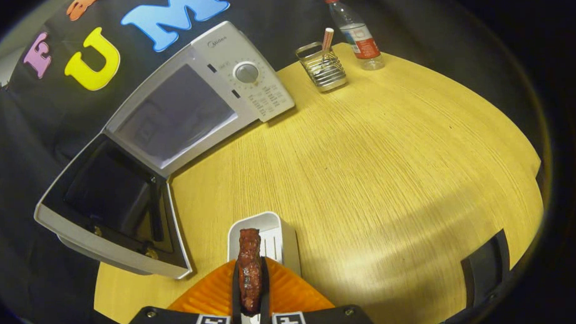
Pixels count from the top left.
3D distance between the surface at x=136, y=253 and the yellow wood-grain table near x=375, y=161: 31.9 cm
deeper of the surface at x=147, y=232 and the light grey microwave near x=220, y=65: The light grey microwave near x=220, y=65
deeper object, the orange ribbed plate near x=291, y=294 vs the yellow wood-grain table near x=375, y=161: The yellow wood-grain table
